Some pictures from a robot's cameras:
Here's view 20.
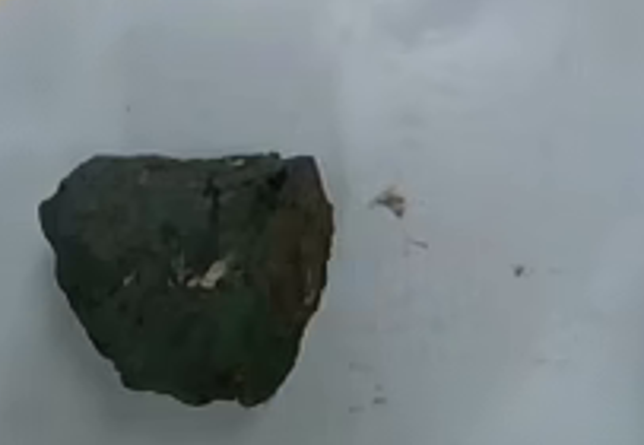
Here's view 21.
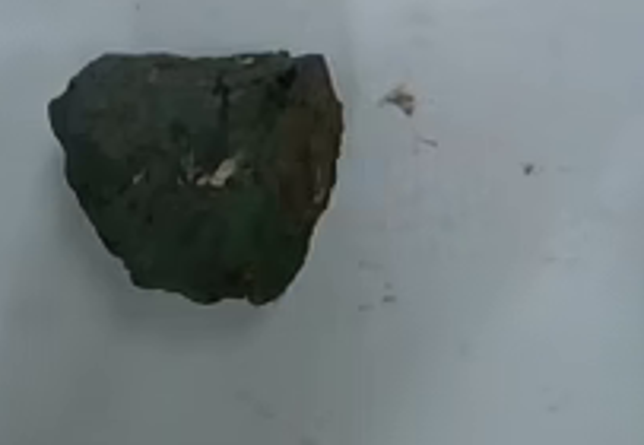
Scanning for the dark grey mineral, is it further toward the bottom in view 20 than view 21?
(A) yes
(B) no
A
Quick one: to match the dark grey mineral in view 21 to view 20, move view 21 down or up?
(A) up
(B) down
B
